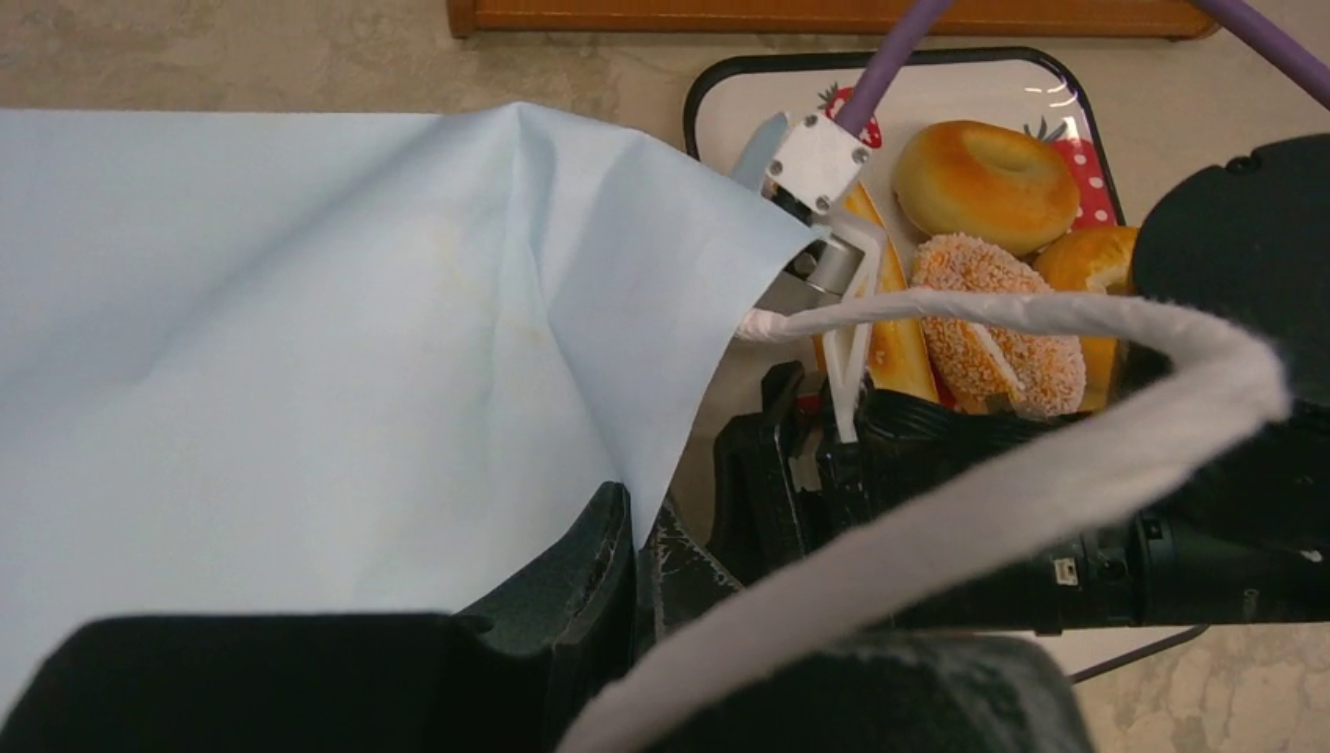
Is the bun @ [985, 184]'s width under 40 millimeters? No.
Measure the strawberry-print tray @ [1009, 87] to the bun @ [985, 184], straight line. Approximately 122 millimeters.
